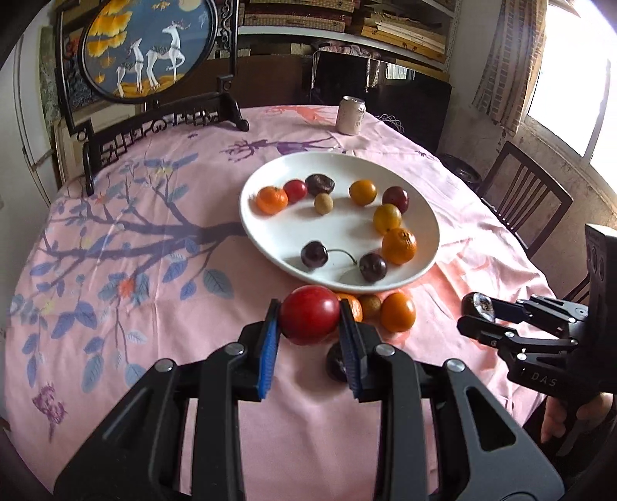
Query: For my lab report, what is the width of the red tomato?
1) 0.054 m
2) 0.016 m
3) 0.008 m
4) 0.029 m
Result: 4
Query: How far off is the red tomato from whoever took this picture?
1) 0.067 m
2) 0.104 m
Result: 2
